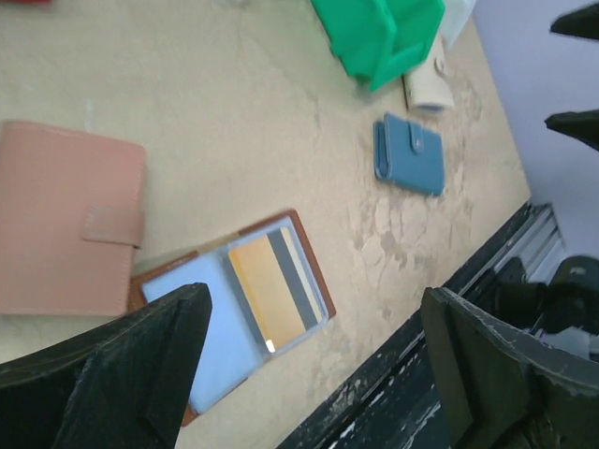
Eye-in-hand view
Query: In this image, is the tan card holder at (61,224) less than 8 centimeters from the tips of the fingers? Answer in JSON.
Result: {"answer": false}
